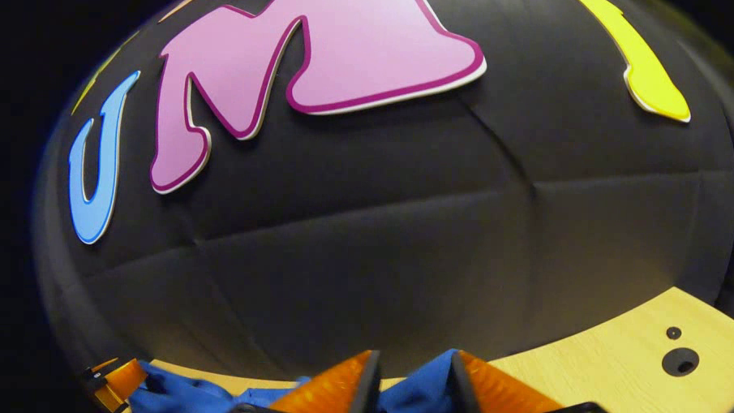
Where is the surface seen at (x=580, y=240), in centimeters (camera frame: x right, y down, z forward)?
(20.1, 2.9, 18.4)

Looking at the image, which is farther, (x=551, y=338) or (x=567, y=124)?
(x=551, y=338)

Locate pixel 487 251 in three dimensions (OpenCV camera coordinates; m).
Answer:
(0.101, 0.041, 0.198)

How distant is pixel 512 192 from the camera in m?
0.185

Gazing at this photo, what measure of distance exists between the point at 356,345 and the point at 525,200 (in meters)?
0.231

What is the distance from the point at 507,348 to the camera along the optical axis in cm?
22.1

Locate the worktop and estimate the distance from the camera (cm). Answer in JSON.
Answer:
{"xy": [607, 369], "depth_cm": 12.7}

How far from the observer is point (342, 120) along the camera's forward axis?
18.8 centimetres

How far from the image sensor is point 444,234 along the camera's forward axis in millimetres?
199

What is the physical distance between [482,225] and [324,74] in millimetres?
189

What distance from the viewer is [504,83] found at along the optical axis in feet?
0.543

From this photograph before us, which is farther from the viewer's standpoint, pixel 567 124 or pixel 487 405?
pixel 567 124

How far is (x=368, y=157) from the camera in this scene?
0.193 meters

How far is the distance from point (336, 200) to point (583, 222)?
8.82 inches

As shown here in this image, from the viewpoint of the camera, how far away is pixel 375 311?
22.3 cm

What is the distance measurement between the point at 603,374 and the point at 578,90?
13.00 inches

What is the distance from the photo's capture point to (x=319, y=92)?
183mm

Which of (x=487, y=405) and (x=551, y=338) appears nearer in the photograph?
(x=487, y=405)
